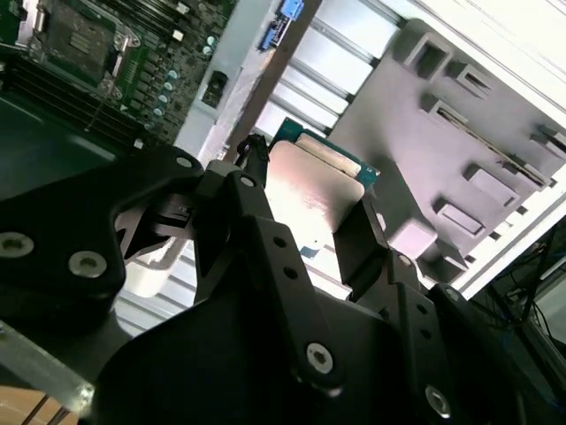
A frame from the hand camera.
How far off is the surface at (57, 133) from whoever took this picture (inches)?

Roughly 14.2 inches.

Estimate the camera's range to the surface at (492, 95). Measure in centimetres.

Approximately 33.1 centimetres.

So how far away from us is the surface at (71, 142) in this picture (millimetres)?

364 millimetres from the camera.

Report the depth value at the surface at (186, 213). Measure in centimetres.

Depth: 11.2 centimetres.

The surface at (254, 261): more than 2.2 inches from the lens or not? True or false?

true

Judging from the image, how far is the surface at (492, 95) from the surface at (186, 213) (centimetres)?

Straight line: 33.7 centimetres.

